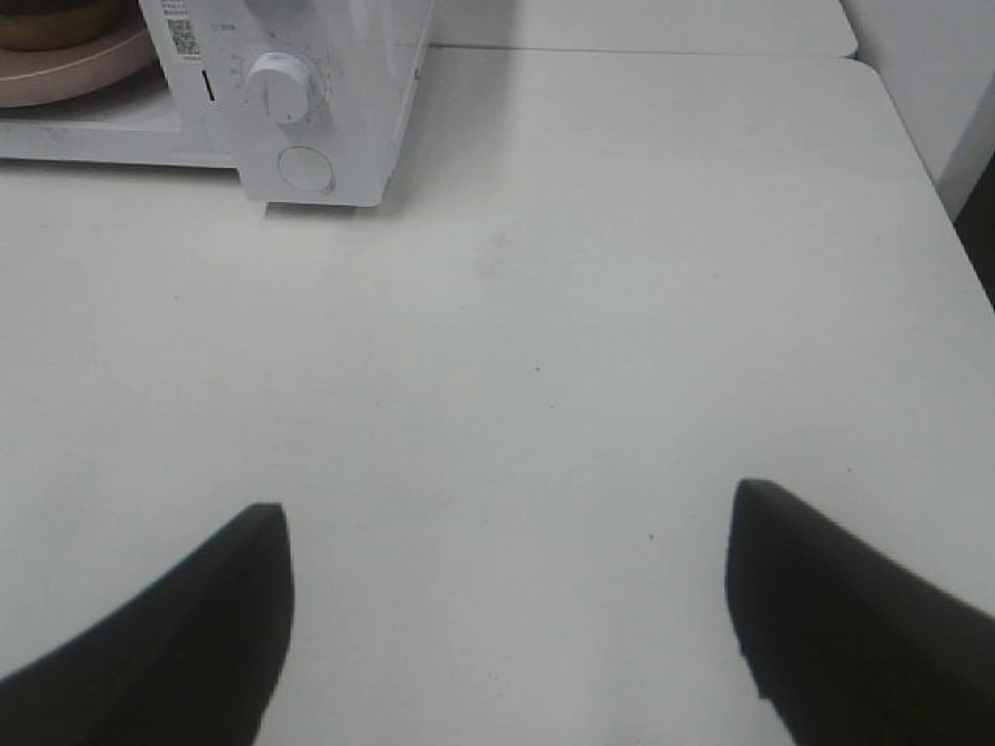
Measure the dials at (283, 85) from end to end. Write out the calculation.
Real size ≈ 3.9 cm
Edges: (259, 111), (306, 63)
Apparent size = √((306 − 259)² + (111 − 63)²) = 67 px
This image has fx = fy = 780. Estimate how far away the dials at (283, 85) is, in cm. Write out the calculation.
Distance from the camera = focal length × real size / apparent size = 780 × 3.9 / 67 = 45.4 cm
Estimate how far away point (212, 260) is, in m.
0.503
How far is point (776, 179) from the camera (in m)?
0.557
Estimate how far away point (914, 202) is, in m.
0.540
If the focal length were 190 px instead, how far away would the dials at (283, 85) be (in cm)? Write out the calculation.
Distance from the camera = focal length × real size / apparent size = 190 × 3.9 / 67 = 11.1 cm
